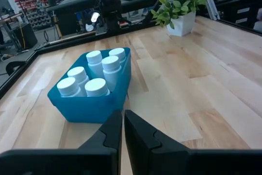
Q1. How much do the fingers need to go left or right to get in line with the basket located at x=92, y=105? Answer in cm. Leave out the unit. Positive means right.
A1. -3.6

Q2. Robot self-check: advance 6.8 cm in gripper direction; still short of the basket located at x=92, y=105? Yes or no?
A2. yes

